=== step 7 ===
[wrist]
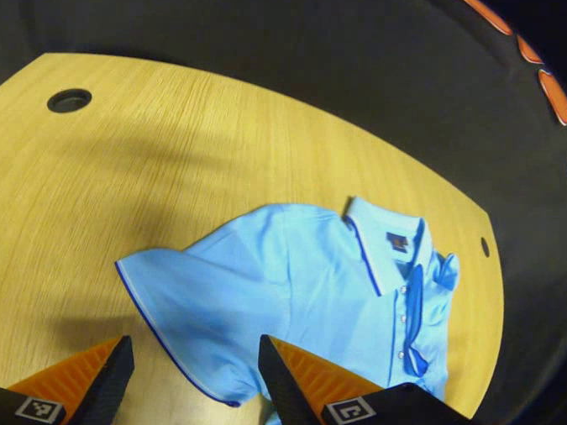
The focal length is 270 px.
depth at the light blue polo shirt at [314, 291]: 9.2 inches
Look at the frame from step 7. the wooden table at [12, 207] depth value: 5.1 inches
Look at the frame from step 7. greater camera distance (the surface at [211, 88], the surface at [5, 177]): the surface at [211, 88]
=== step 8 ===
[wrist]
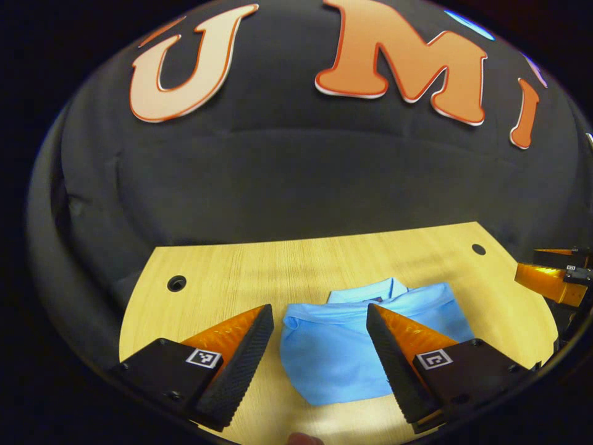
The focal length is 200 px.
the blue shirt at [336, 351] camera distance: 9.5 inches
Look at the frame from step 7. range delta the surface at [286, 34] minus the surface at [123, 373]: 7.0 inches
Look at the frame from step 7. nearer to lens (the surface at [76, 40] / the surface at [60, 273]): the surface at [60, 273]
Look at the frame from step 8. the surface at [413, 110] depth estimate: 9.9 inches
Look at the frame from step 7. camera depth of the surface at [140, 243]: 7.0 inches
